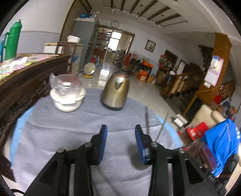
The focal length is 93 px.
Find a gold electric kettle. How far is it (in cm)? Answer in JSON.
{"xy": [116, 90], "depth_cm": 48.3}
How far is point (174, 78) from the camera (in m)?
2.66
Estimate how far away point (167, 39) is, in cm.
351.9
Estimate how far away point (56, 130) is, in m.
0.30
